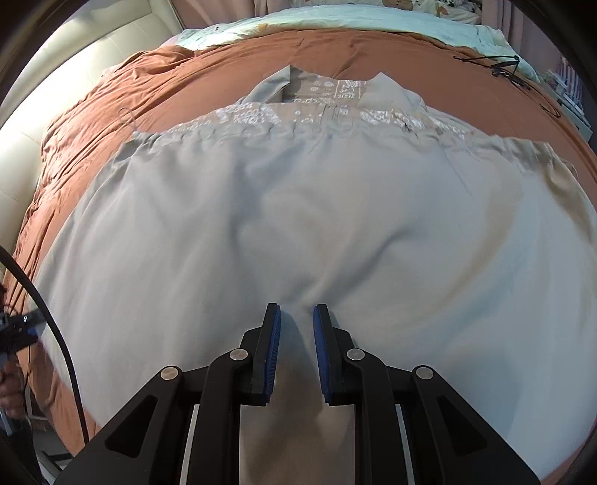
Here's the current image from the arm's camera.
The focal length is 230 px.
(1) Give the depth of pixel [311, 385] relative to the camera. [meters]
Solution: Roughly 0.103 meters
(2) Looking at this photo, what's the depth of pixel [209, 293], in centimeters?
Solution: Roughly 12.5 centimeters
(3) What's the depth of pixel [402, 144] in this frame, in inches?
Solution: Roughly 6.2 inches
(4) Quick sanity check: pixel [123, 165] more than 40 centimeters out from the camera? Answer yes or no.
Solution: No
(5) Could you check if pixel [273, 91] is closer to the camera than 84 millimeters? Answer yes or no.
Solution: No
